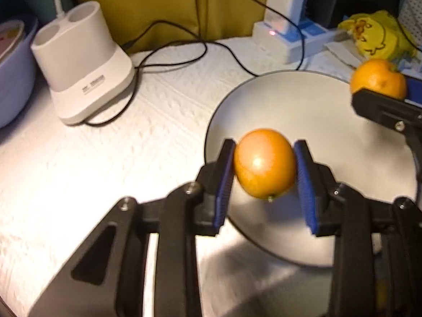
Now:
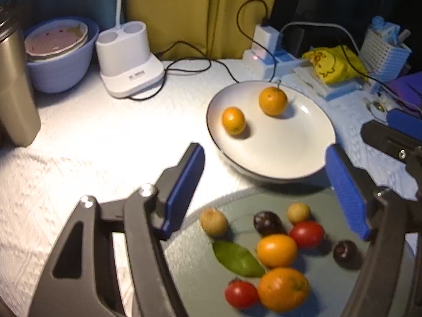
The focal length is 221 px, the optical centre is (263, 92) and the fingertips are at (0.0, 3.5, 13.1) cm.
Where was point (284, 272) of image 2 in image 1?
out of view
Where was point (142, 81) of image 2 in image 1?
[101, 93]
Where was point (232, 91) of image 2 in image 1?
[249, 94]
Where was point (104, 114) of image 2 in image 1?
[56, 154]
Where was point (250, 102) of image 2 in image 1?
[277, 110]
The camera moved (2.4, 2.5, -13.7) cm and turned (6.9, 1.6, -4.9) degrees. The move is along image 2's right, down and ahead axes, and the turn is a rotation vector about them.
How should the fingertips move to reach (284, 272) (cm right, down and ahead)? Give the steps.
Match in image 1: out of view, so can't triangulate
Depth ≈ 13.5 cm
Right of the camera ≈ 1.7 cm
Down from the camera ≈ 14.7 cm
Offset = (right, down, depth) - fingertips = (1.7, 14.7, 13.5) - (0.0, 3.5, 13.1) = (1.7, 11.2, 0.4) cm
Would closing now pinch that exact spot? no
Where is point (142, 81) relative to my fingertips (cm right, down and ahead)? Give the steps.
Match in image 1: (101, 93)
Lens distortion: too large to triangulate
Depth ≈ 30.3 cm
Right of the camera ≈ -18.6 cm
Down from the camera ≈ -1.6 cm
Offset = (right, down, depth) - fingertips = (-18.6, -1.6, 30.3) - (0.0, 3.5, 13.1) = (-18.6, -5.1, 17.2) cm
Would closing now pinch that exact spot? no
